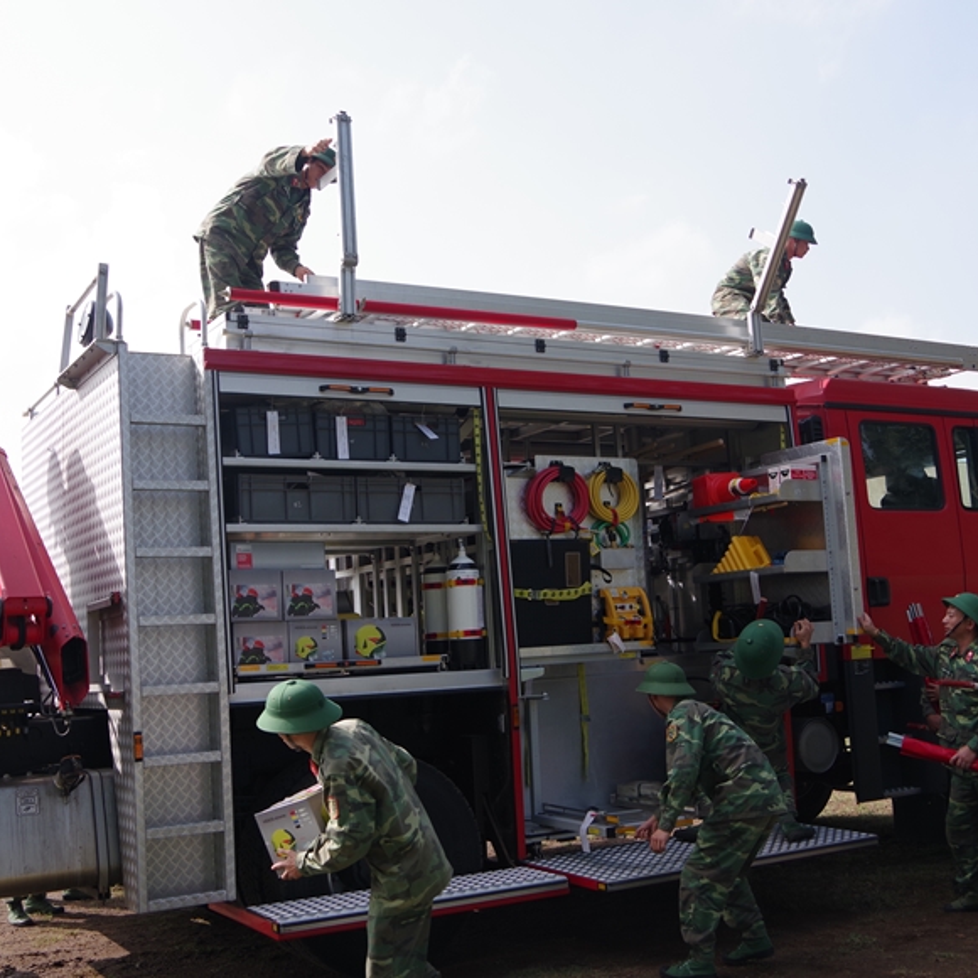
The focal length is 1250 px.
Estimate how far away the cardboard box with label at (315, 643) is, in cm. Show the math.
Endpoints: (288, 640), (342, 640)
Physical size ≈ 27.4 cm
Apparent size = 342 - 288 = 54 px
Depth = focal length × physical size / apparent size = 1250 × 27.4 / 54 = 634.3 cm
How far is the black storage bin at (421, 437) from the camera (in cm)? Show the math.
Endpoints: (391, 437), (459, 437)
Physical size ≈ 36.2 cm
Apparent size = 459 - 391 = 68 px
Depth = focal length × physical size / apparent size = 1250 × 36.2 / 68 = 665.4 cm
